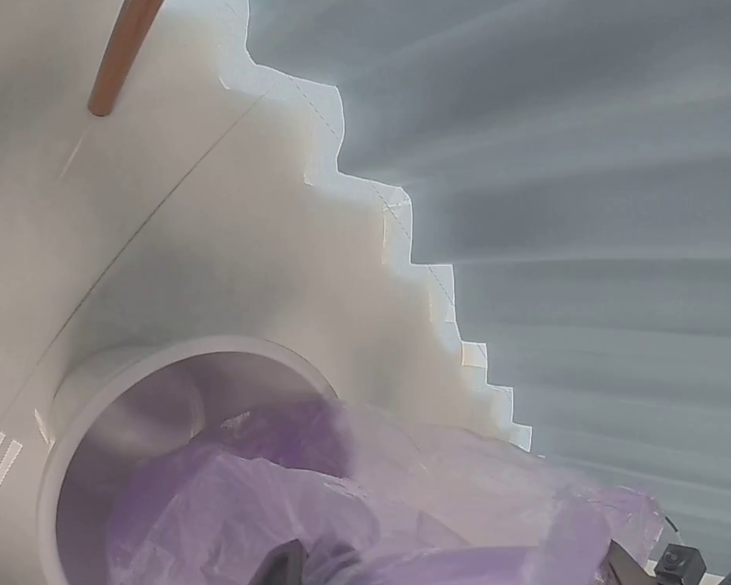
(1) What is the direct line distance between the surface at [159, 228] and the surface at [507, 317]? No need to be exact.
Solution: About 60 centimeters.
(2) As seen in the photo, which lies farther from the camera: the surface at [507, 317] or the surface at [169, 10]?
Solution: The surface at [507, 317].
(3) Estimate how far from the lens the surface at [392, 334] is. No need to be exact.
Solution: About 72 centimeters.
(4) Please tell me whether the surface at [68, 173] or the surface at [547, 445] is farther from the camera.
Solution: The surface at [547, 445].
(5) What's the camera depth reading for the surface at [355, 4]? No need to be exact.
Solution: About 39 centimeters.
